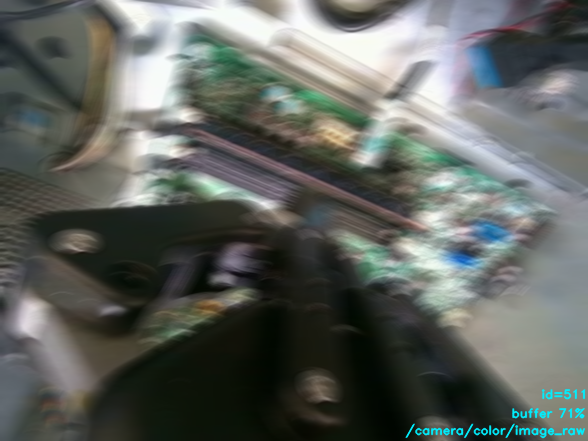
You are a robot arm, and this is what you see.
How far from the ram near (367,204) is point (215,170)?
8.8 cm
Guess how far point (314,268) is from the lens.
9.9 cm
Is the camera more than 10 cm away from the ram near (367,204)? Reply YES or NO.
YES
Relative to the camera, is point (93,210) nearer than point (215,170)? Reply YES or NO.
YES
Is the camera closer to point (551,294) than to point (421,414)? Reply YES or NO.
NO
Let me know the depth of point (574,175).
12.9 cm
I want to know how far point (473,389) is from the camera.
8.6 cm
